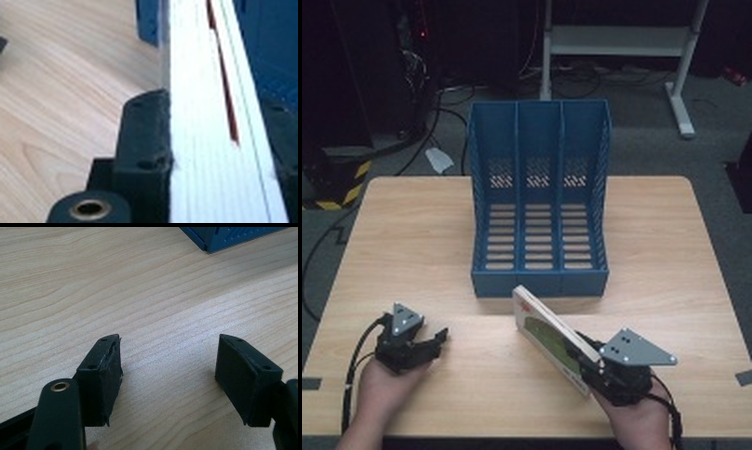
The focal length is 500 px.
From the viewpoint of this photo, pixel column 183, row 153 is 8.3 centimeters away.
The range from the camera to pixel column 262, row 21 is 26.0 centimeters.
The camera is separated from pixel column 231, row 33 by 12.4 centimeters.
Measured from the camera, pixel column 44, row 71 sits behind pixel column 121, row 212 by 25.2 centimeters.
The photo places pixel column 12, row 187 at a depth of 25.3 centimeters.
